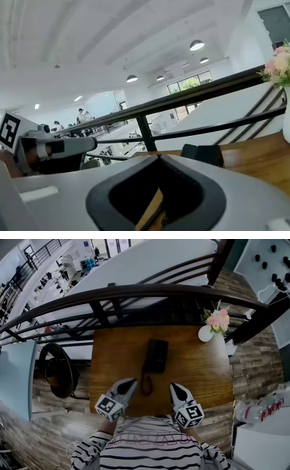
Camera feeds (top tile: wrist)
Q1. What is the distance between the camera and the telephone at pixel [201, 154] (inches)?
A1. 14 inches

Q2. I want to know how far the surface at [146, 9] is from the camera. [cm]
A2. 263 centimeters

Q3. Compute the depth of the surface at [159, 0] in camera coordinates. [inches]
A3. 92 inches

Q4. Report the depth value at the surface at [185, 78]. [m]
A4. 5.92 meters

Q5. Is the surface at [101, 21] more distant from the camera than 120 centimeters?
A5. yes

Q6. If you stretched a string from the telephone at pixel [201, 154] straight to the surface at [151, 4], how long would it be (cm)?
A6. 401 centimeters

